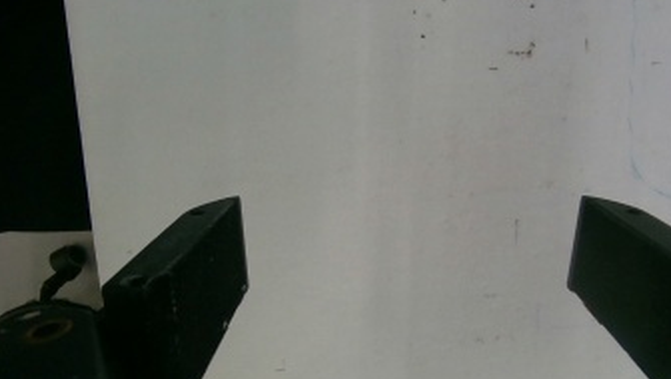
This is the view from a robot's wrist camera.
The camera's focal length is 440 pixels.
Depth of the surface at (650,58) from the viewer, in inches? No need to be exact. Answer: 9 inches
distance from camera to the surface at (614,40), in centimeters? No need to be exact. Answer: 22 centimeters
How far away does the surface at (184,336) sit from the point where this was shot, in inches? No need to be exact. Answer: 3 inches
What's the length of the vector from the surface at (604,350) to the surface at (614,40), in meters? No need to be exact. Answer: 0.18 meters
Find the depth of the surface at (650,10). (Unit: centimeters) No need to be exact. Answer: 22 centimeters
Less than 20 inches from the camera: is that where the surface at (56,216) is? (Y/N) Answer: Y
